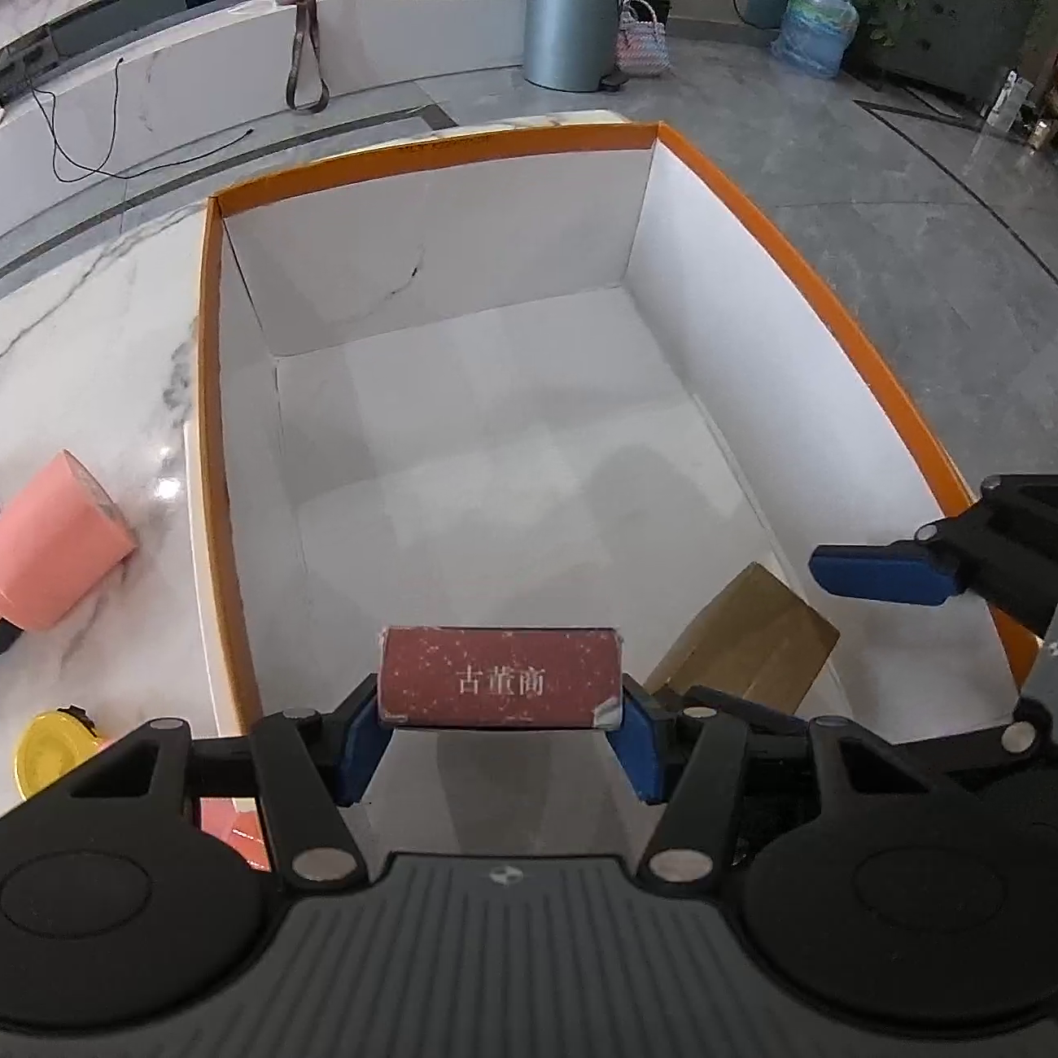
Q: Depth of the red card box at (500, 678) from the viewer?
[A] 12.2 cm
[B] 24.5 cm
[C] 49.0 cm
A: [A] 12.2 cm
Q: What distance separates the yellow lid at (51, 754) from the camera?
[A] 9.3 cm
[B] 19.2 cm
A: [B] 19.2 cm
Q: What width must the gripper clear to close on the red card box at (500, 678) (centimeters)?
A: 2.1 cm
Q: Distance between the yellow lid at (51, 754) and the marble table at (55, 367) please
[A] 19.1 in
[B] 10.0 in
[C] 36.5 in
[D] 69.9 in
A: [B] 10.0 in
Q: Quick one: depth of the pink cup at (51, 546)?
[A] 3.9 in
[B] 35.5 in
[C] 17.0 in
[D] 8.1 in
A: [D] 8.1 in
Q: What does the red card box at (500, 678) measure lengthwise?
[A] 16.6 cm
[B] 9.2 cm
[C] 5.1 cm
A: [C] 5.1 cm
